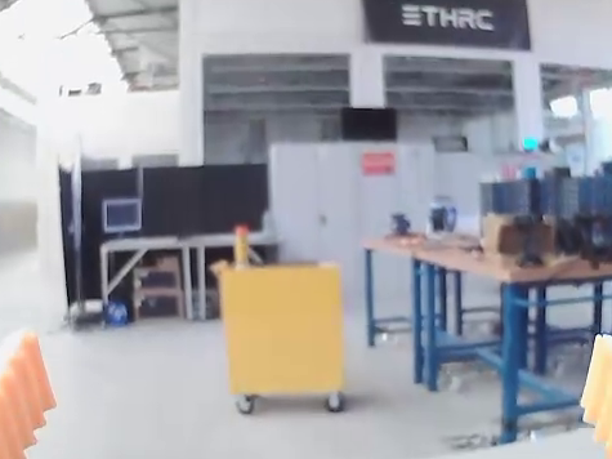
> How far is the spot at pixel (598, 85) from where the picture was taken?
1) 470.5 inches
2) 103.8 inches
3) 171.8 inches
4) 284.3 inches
4) 284.3 inches
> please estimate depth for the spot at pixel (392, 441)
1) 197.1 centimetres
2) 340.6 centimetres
2) 340.6 centimetres
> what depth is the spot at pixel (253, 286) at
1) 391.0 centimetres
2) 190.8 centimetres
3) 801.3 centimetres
1) 391.0 centimetres
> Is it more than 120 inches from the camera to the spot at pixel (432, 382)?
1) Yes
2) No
1) Yes
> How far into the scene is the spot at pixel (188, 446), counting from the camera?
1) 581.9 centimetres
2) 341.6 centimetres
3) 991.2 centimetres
2) 341.6 centimetres
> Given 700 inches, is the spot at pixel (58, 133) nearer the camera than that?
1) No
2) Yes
2) Yes
